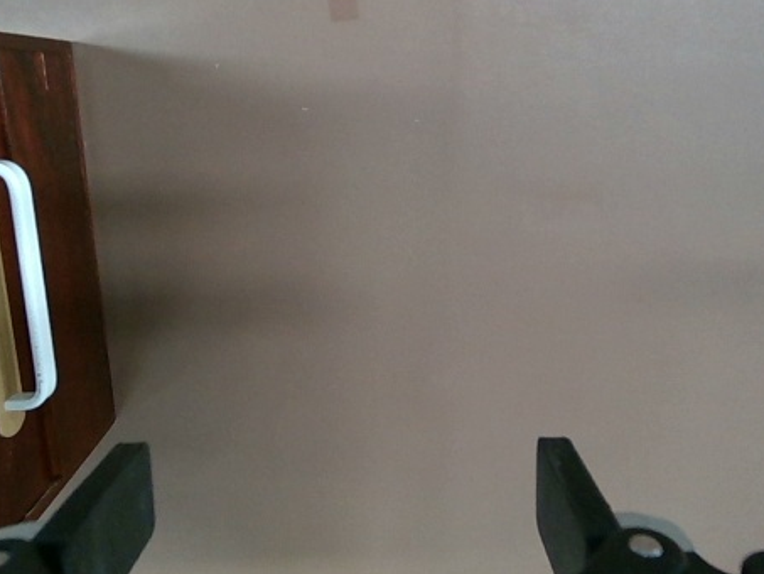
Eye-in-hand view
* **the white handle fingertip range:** 13.6 in
